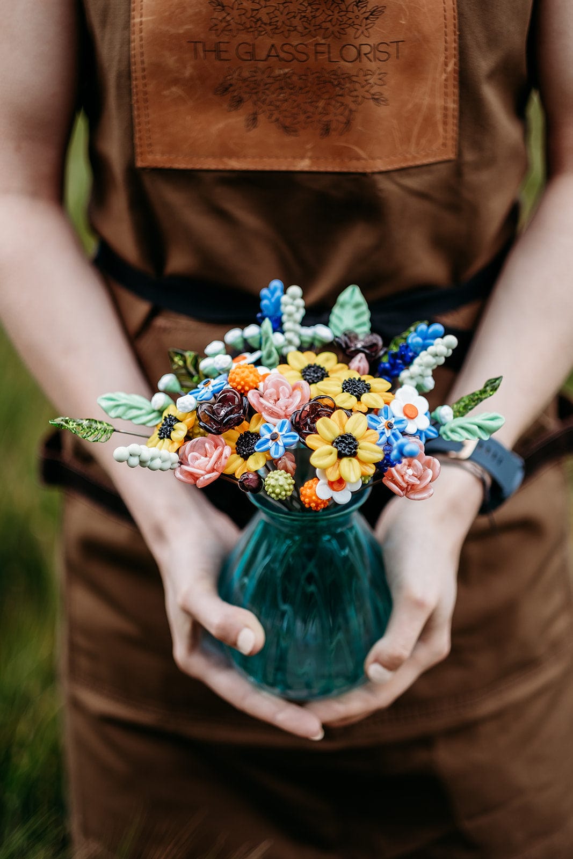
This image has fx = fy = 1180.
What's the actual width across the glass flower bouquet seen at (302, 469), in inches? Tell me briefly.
The real-world width of the glass flower bouquet seen at (302, 469) is close to 7.9 inches.
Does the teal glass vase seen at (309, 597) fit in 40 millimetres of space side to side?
no
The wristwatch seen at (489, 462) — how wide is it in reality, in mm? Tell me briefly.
The breadth of the wristwatch seen at (489, 462) is about 38 millimetres.
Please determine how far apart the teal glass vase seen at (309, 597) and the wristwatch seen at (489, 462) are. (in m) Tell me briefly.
The teal glass vase seen at (309, 597) and the wristwatch seen at (489, 462) are 0.120 metres apart.
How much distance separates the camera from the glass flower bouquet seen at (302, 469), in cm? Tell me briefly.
The depth of the glass flower bouquet seen at (302, 469) is 57.1 centimetres.
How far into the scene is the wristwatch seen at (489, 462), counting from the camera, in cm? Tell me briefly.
The camera is separated from the wristwatch seen at (489, 462) by 61.8 centimetres.
